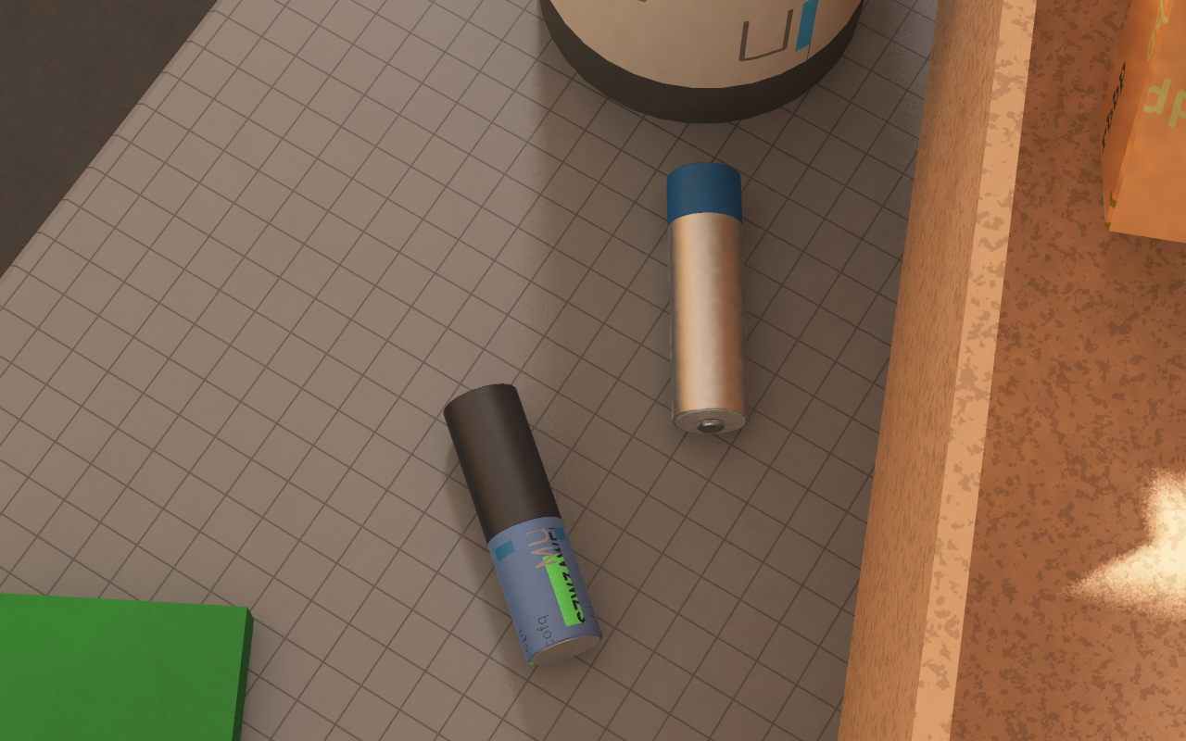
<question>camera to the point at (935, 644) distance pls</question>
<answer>28 centimeters.</answer>
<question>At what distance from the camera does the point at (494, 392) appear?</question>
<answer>41 centimeters.</answer>
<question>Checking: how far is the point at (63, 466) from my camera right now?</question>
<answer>42 centimeters.</answer>
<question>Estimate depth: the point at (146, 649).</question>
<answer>39 centimeters.</answer>
